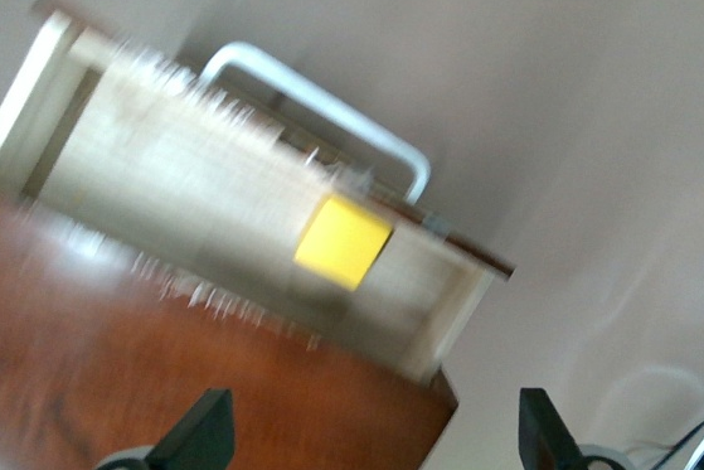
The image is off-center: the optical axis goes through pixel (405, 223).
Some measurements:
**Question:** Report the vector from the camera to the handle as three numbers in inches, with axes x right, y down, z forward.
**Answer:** -3.0, -4.5, 18.7

